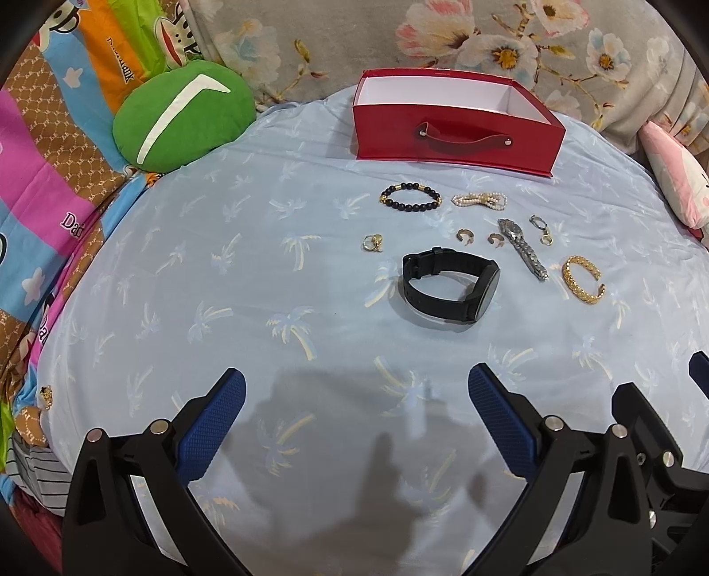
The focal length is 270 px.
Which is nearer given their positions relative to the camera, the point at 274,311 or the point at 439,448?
the point at 439,448

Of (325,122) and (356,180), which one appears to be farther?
(325,122)

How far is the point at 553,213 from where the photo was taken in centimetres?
28.4

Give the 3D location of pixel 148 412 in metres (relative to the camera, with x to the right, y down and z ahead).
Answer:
(-0.185, 0.112, 0.173)

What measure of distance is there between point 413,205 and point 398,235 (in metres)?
0.048

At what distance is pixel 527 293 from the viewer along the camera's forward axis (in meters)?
0.217

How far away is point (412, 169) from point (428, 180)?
0.032 metres

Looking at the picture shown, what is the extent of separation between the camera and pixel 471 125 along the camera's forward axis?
0.999ft

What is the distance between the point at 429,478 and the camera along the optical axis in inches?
5.54

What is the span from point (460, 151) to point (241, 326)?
34.1cm

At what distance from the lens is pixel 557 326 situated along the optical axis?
19.2cm

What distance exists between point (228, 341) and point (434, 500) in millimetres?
202

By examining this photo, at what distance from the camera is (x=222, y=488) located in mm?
140

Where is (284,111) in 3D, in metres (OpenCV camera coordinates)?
(-0.159, -0.400, 0.513)

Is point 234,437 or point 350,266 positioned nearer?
point 234,437

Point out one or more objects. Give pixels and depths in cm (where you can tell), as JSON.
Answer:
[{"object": "silver watch", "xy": [523, 248], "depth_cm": 24.3}, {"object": "pearl bracelet", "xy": [480, 200]}, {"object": "open red box", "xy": [456, 115], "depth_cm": 29.8}, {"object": "black watch", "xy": [451, 290], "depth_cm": 22.7}, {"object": "gold cuff", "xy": [582, 286], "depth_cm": 21.3}, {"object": "pink plush toy", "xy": [673, 177]}]

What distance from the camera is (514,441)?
6.6 centimetres

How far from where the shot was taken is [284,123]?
0.485m
